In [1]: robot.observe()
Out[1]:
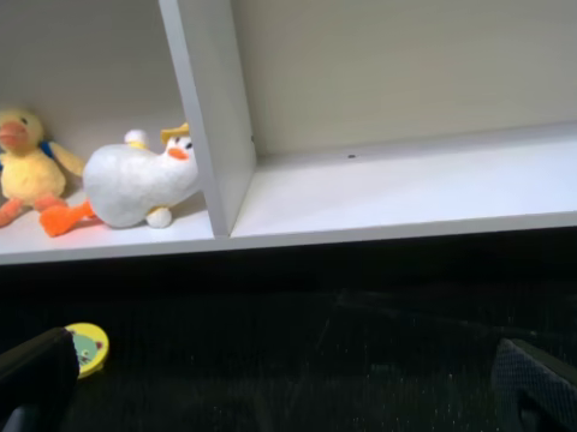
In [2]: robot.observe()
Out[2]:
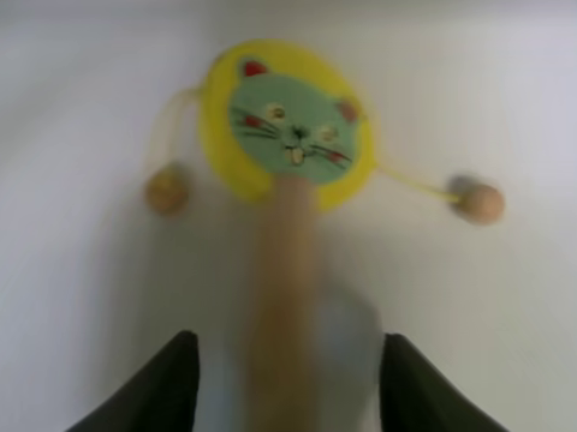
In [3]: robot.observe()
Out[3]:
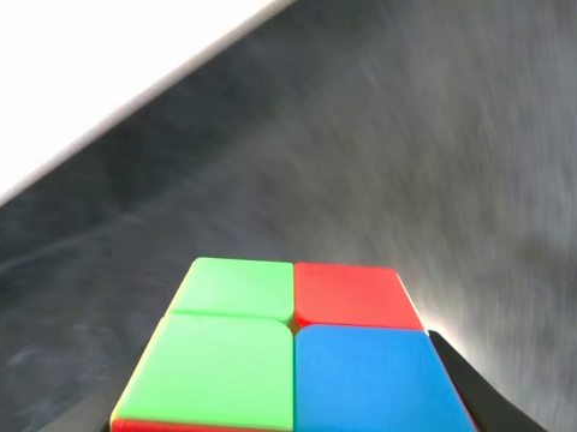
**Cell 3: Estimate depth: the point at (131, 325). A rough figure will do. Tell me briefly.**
About 259 millimetres.

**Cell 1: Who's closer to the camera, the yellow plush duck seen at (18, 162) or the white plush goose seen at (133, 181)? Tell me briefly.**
Pretty sure it's the white plush goose.

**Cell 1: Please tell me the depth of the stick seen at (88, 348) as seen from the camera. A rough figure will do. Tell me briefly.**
It's 90 millimetres away.

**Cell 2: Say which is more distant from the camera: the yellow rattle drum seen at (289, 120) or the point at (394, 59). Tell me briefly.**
The point at (394, 59) is further away.

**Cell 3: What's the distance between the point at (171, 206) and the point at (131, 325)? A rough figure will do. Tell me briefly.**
About 86 millimetres, straight-line.

